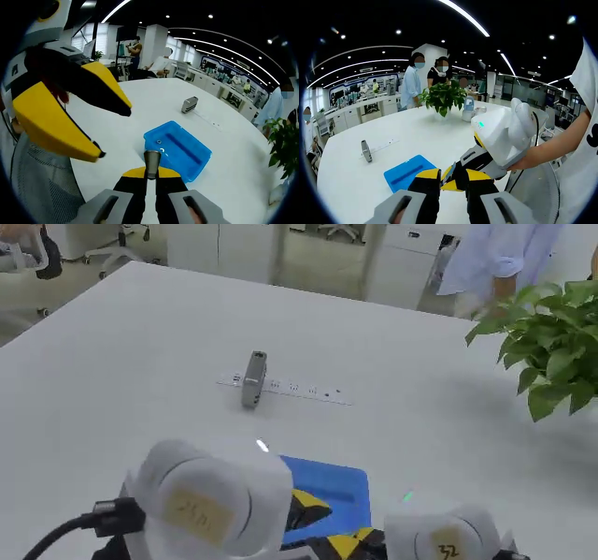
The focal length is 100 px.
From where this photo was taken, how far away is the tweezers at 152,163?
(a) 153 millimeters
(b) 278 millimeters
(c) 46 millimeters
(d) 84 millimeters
(d)

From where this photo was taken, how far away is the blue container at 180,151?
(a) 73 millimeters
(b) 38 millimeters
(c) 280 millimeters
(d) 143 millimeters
(c)

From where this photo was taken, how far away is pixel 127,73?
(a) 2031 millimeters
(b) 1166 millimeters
(a)

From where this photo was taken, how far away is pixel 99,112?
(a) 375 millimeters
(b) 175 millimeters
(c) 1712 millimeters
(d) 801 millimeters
(a)

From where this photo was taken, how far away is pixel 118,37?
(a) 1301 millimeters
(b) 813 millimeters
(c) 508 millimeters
(a)

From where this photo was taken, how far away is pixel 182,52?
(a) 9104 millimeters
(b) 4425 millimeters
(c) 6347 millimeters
(b)

